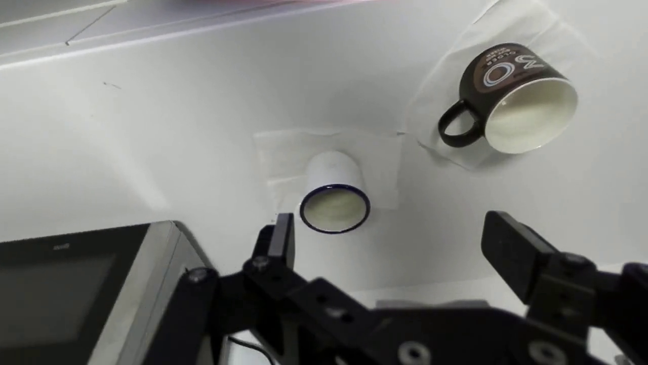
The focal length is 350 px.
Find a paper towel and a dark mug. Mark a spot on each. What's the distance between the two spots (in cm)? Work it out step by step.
Paper towel: at (520, 22), depth: about 37.2 cm
Dark mug: at (534, 98), depth: about 40.4 cm
Difference across the image: about 8.2 cm
Depth difference = 40.4 - 37.2 = 3.2 cm
Distance = sqrt(difference across the image^2 + depth difference^2) = sqrt(8.2^2 + 3.2^2) = 8.8 cm
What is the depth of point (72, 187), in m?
0.523
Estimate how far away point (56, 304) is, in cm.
46.7
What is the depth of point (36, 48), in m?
0.408
